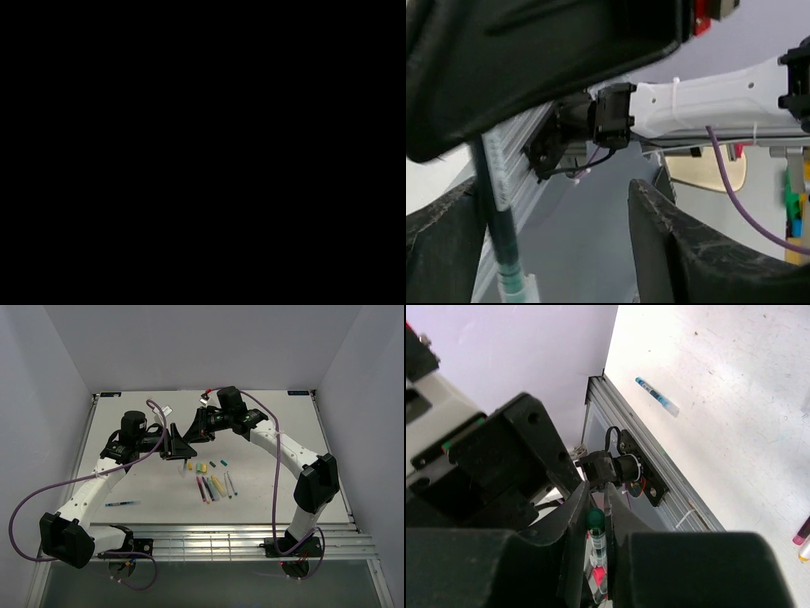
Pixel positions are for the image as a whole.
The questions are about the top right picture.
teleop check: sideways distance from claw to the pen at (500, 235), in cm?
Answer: Left: 1.8cm
